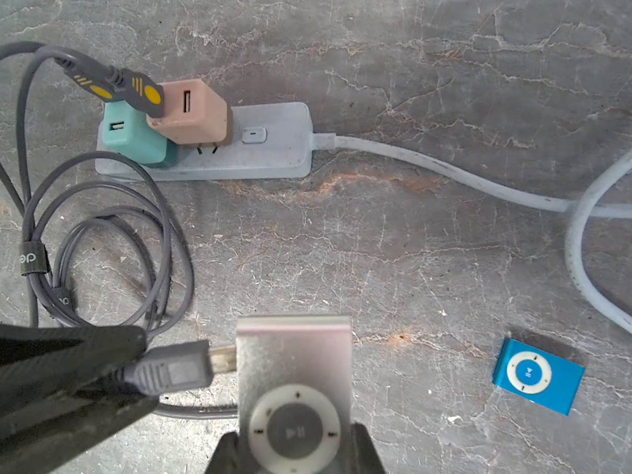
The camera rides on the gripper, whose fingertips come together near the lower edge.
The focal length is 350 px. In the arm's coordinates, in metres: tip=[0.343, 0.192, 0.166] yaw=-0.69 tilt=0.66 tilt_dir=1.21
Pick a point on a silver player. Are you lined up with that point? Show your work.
Silver player: pixel (293, 359)
Spot straight below the gripper: (287, 461)
Error right in the image ≈ 0.005 m
Error up in the image ≈ 0.027 m
Image right, in the arm's axes = (cos(yaw), sin(yaw)) = (cos(-0.69), sin(-0.69)) = (0.771, -0.637)
Image up, in the arm's axes = (-sin(yaw), cos(yaw)) = (0.637, 0.771)
Move = error right × image right + error up × image up = 0.005 × (0.771, -0.637) + 0.027 × (0.637, 0.771) = (0.021, 0.018) m
Goal = tip + move = (0.343, 0.192) + (0.021, 0.018) = (0.364, 0.210) m
Length of the move = √(0.021² + 0.018²) = 0.028 m
Lined up (within 0.02 m)? 0.028 ≥ 0.02, so no
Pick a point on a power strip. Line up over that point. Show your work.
Power strip: pixel (274, 145)
Spot straight below the gripper: (287, 461)
Error right in the image ≈ -0.041 m
Error up in the image ≈ 0.148 m
Image right, in the arm's axes = (cos(yaw), sin(yaw)) = (cos(-0.69), sin(-0.69)) = (0.771, -0.637)
Image up, in the arm's axes = (-sin(yaw), cos(yaw)) = (0.637, 0.771)
Move = error right × image right + error up × image up = -0.041 × (0.771, -0.637) + 0.148 × (0.637, 0.771) = (0.063, 0.140) m
Goal = tip + move = (0.343, 0.192) + (0.063, 0.140) = (0.406, 0.332) m
Length of the move = √(0.063² + 0.140²) = 0.154 m
Lined up before moving (within 0.02 m)? 0.154 ≥ 0.02, so no
